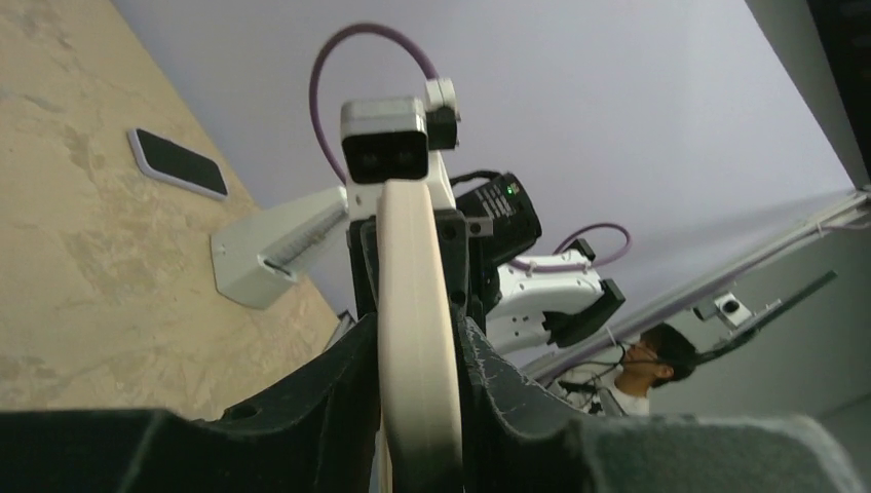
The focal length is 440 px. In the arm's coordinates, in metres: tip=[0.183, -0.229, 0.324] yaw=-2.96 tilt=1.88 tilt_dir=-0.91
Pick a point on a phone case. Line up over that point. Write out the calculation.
Phone case: at (413, 308)
Where the gripper would land: below the picture
Gap right in the picture ≈ -0.019 m
Gap up in the picture ≈ -0.045 m (measured in the arm's xy plane; from this camera angle, the point appears above the landing spot)
Picture right, in the arm's axes = (cos(yaw), sin(yaw)) = (cos(-2.96), sin(-2.96)) = (-0.984, -0.181)
Picture up, in the arm's axes = (-sin(yaw), cos(yaw)) = (0.181, -0.984)
Move = gap right * picture right + gap up * picture up = -0.019 * (-0.984, -0.181) + (-0.045) * (0.181, -0.984) = (0.011, 0.048) m
Goal = tip + move = (0.183, -0.229) + (0.011, 0.048) = (0.194, -0.181) m
Length of the move = sqrt(0.011^2 + 0.048^2) = 0.049 m
Lined up to begin with (within 0.02 m)? 0.049 >= 0.02, so no
